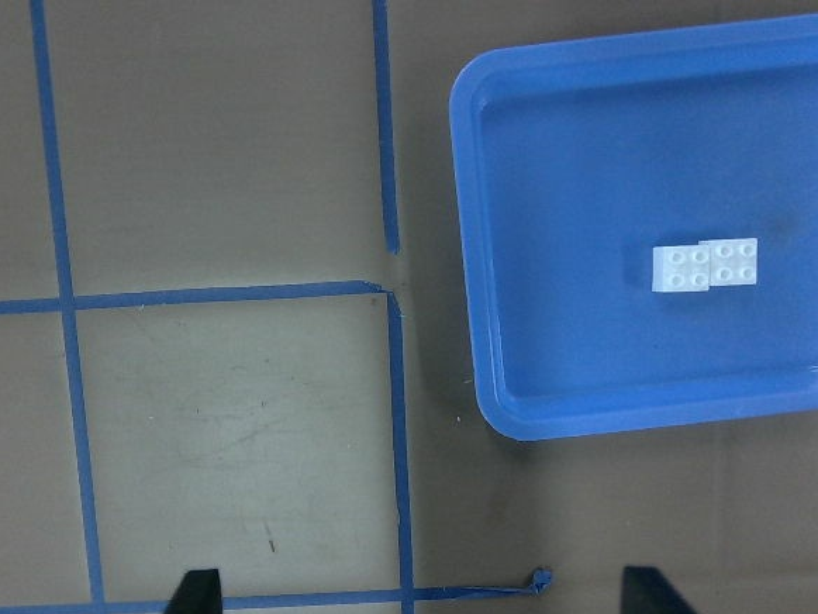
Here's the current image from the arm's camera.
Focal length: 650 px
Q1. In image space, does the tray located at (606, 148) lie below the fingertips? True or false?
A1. False.

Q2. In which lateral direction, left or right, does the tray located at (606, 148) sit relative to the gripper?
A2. Right.

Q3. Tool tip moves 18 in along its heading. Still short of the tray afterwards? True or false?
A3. False.

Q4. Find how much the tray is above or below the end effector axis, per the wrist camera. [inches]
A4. Up 6.2 in.

